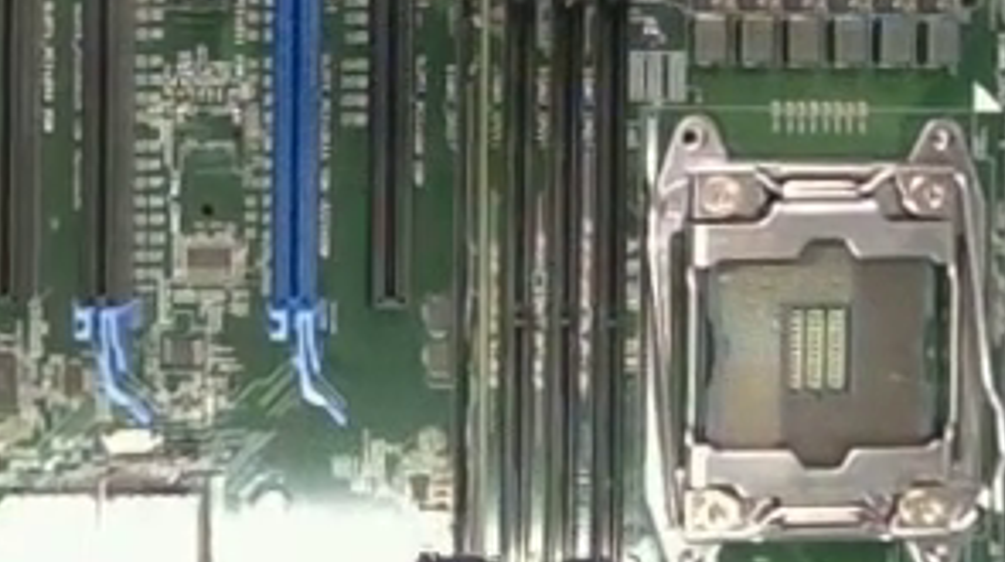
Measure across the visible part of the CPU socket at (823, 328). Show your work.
Actual size ≈ 8.4 cm
Endpoints: (821, 166), (826, 538)
Size in the image = √((826 - 821)² + (538 - 166)²) = 372 px
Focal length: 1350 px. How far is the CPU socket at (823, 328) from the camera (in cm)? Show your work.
Depth = focal length · actual size / size in the image = 1350 · 8.4 / 372 = 30.5 cm
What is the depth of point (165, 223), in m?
0.300
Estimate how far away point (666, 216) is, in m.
0.302
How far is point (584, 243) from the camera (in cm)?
30.2
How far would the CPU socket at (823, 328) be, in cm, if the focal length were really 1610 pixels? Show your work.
Depth = focal length · actual size / size in the image = 1610 · 8.4 / 372 = 36.4 cm
